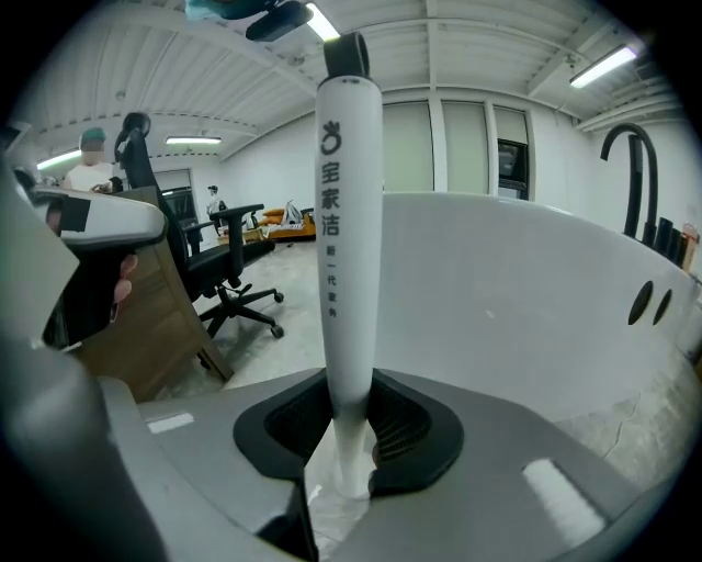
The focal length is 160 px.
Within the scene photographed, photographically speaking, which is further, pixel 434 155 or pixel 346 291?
pixel 434 155

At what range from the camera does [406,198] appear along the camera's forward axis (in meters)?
0.164

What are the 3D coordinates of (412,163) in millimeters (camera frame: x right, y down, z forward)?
(1076, -2081, 2386)

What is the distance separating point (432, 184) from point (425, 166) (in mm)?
350

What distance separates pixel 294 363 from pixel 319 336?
179mm

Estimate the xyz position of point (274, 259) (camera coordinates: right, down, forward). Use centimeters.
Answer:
(-103.3, -32.1, 211.5)

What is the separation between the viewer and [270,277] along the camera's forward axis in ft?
5.074

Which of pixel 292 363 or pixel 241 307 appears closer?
pixel 292 363

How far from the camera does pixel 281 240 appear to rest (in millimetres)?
3288

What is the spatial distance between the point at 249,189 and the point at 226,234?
2.113 meters

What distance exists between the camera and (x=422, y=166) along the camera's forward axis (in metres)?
2.355

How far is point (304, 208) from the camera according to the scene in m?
3.330

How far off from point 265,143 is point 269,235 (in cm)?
226.5

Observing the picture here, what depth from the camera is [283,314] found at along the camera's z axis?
94.7 centimetres

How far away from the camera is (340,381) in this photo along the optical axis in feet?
0.257

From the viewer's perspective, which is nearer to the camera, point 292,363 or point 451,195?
point 451,195

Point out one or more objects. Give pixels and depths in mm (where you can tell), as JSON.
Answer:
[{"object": "tub", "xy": [525, 296]}, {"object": "wooden panel", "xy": [155, 329]}, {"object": "office chair", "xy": [225, 273], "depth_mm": 585}, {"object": "black faucet", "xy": [653, 176]}]

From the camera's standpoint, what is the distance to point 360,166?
62 mm
